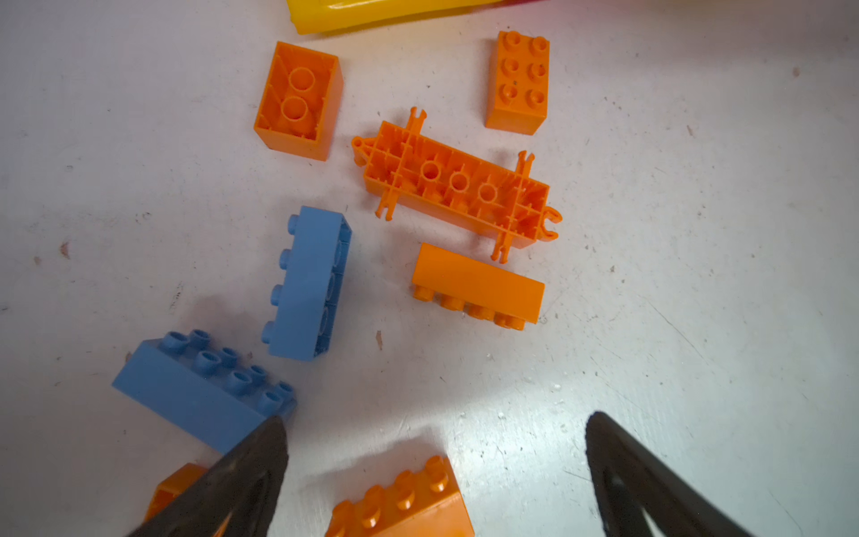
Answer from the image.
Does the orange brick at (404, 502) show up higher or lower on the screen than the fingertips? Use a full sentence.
The orange brick at (404, 502) is lower in the photo.
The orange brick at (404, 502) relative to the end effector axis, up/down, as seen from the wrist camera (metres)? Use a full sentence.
To bring the jaws onto the orange brick at (404, 502) vertically in the wrist view, the gripper should travel 0.058 m down.
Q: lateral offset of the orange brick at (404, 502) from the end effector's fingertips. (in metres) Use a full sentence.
The lateral shift required before the jaws line up with the orange brick at (404, 502) is 0.012 m to the left.
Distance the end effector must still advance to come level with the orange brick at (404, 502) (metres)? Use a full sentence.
The forward distance from the fingertips along the approach axis to the orange brick at (404, 502) is 0.013 m.
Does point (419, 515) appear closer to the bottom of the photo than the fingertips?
Yes.
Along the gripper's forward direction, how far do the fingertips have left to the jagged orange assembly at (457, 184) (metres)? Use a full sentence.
The approach-axis offset between the TCP and the jagged orange assembly at (457, 184) is 0.104 m.
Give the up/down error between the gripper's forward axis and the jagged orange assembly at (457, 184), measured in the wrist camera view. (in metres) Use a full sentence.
In the wrist camera image, the vertical offset of the jagged orange assembly at (457, 184) from the gripper's pointing line is 0.050 m up.
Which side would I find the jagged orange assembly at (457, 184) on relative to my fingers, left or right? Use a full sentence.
The lateral correction needed for the jagged orange assembly at (457, 184) is to the right.
